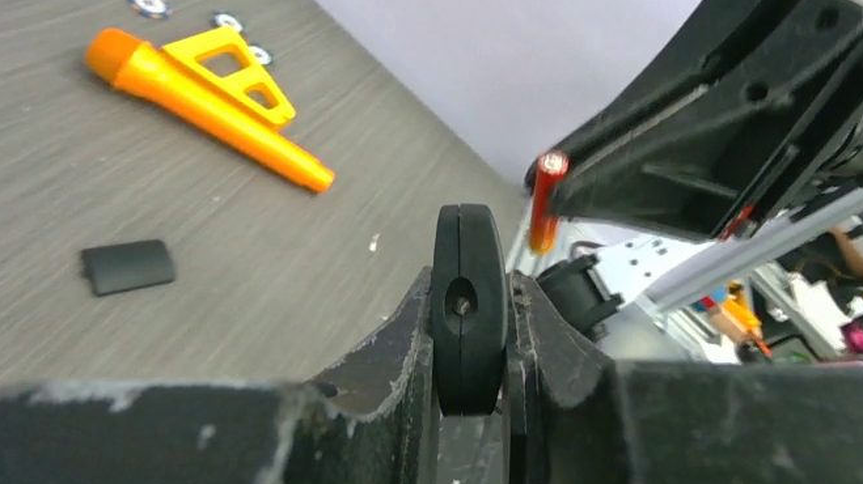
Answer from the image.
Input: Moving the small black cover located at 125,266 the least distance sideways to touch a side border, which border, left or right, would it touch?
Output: left
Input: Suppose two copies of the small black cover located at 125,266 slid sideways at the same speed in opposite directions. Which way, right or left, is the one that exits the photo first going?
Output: left
